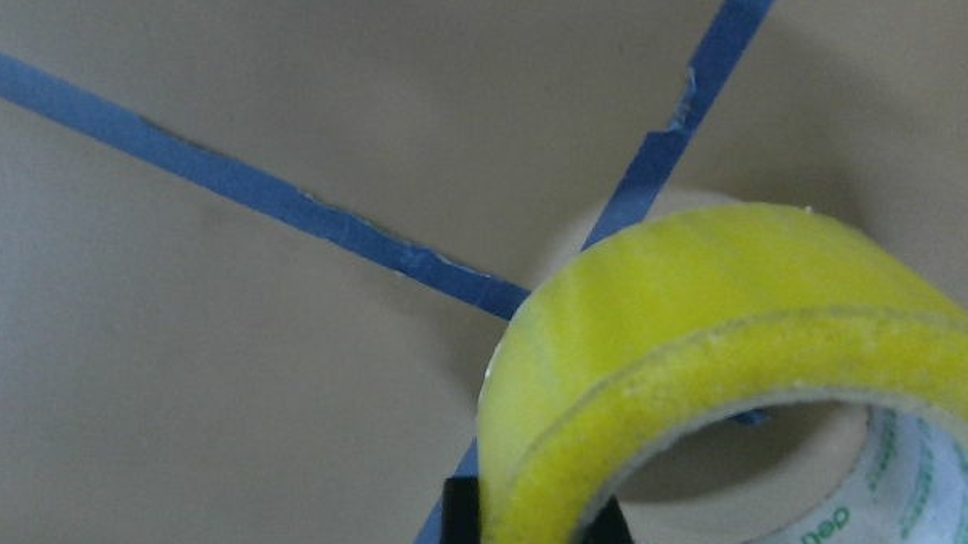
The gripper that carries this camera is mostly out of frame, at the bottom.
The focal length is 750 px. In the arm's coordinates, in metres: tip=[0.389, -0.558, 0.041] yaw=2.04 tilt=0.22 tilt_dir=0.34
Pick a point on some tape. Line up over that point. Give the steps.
Tape: at (700, 316)
Spot straight below the gripper: (525, 522)
Gap right in the picture ≈ 0.027 m
Gap up in the picture ≈ 0.058 m
Picture right, in the arm's axes = (cos(yaw), sin(yaw)) = (cos(2.04), sin(2.04)) = (-0.452, 0.892)
Picture up, in the arm's axes = (-sin(yaw), cos(yaw)) = (-0.892, -0.452)
Move = gap right · picture right + gap up · picture up = 0.027 · (-0.452, 0.892) + 0.058 · (-0.892, -0.452) = (-0.064, -0.002) m
Goal = tip + move = (0.389, -0.558) + (-0.064, -0.002) = (0.325, -0.560) m
Length of the move = √((-0.064)² + (-0.002)²) = 0.064 m
Lined up before the move (within 0.02 m)? 0.064 ≥ 0.02, so no
